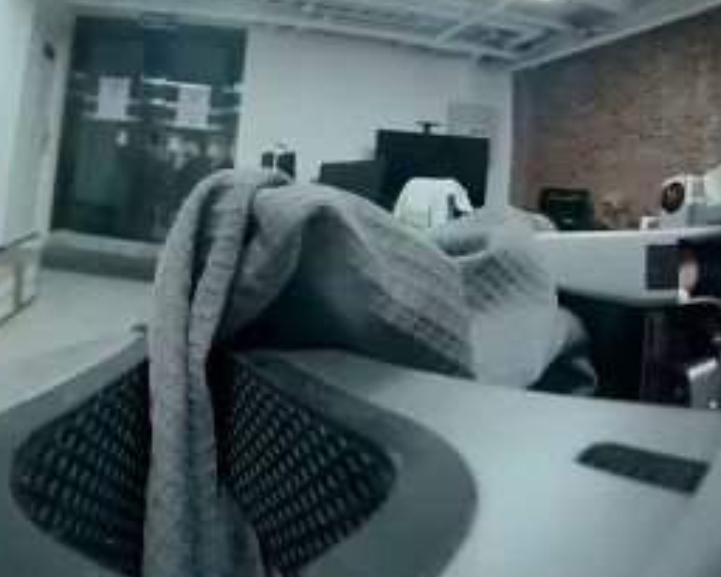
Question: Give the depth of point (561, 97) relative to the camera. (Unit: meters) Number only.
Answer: 4.238

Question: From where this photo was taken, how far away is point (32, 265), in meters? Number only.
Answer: 2.533

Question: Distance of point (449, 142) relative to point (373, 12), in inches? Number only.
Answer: 60.7

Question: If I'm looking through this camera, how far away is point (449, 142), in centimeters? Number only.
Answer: 447.4

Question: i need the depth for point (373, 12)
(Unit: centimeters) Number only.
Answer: 371.9

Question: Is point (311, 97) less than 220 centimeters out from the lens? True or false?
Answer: false

